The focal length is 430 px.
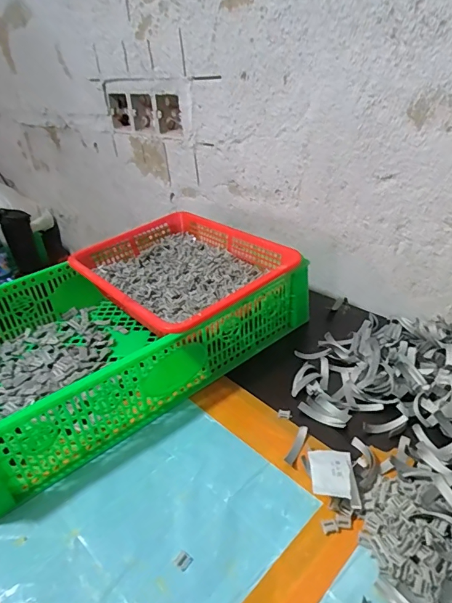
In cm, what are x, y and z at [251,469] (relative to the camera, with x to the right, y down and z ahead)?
(2.5, 16.7, 42.6)

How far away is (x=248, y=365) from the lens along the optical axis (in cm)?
56.0

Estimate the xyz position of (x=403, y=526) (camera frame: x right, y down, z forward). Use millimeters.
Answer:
(146, 185, 353)

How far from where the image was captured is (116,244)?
70.3 cm

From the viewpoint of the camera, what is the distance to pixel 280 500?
39.6 cm

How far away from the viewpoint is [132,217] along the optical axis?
1.048m

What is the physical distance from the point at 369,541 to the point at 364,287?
38.1cm

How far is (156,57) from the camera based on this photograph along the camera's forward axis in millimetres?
763

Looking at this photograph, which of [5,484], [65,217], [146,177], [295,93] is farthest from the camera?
[65,217]

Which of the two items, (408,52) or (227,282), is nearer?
(408,52)

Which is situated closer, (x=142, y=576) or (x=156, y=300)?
(x=142, y=576)

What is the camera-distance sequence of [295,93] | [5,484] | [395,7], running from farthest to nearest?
[295,93]
[395,7]
[5,484]

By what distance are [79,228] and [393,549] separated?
1162mm

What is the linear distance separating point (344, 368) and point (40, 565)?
37.6cm

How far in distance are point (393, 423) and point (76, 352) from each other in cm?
40.9

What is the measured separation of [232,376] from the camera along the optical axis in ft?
1.778

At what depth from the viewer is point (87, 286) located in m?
0.678

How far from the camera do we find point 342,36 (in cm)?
51.8

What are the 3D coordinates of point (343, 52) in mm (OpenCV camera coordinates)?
(145, -304, 525)

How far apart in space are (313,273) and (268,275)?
208 millimetres

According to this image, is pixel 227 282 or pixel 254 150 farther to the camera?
pixel 254 150

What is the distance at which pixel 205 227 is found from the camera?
733 millimetres

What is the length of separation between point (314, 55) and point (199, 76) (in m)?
0.222
